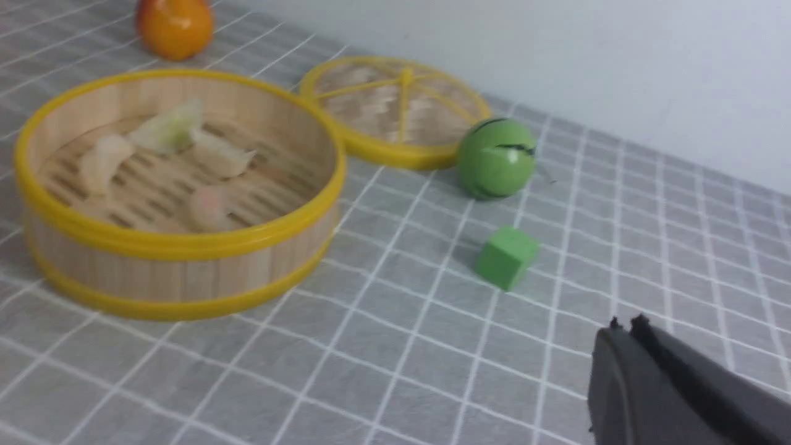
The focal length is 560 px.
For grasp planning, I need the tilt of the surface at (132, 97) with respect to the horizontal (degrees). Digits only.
86
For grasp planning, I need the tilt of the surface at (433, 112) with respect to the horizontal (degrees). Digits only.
12
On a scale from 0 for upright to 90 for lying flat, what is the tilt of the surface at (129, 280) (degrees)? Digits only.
1
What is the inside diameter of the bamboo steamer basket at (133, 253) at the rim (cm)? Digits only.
21.5
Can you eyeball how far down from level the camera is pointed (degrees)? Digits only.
36
